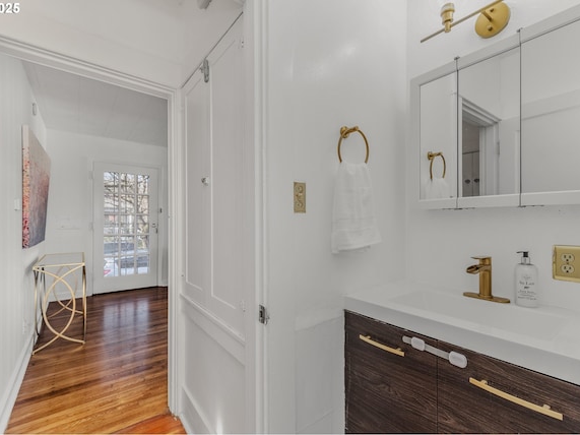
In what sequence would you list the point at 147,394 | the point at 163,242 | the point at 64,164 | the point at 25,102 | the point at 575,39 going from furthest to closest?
the point at 163,242 > the point at 64,164 > the point at 25,102 > the point at 147,394 > the point at 575,39

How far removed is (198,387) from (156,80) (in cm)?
170

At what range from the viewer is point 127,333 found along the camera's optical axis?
306cm

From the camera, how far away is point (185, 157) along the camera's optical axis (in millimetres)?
1779

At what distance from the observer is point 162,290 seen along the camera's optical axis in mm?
4834

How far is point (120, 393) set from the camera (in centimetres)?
206

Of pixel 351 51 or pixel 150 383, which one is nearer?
pixel 351 51

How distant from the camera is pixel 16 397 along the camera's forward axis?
1994 mm

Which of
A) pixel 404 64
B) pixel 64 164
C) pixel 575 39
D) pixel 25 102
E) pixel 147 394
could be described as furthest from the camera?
pixel 64 164

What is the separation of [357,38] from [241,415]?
1.66 meters

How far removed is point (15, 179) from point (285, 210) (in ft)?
7.22

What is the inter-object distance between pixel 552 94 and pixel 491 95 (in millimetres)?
207

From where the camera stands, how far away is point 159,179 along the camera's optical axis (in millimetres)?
5060

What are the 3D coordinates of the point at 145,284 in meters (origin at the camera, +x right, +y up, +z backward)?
(-2.35, -1.09, -4.95)

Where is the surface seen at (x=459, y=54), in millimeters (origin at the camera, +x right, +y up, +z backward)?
(764, 733, -1316)

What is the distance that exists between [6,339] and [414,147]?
2.62m

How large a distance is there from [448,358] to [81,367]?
2.71 metres

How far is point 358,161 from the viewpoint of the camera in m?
1.30

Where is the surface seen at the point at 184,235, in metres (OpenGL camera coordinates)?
(-0.63, -0.11, -1.81)

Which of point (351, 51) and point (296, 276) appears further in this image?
point (351, 51)

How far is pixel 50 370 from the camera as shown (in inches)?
92.8

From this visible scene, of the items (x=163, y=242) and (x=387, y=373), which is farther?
(x=163, y=242)

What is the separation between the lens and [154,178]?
16.5 ft
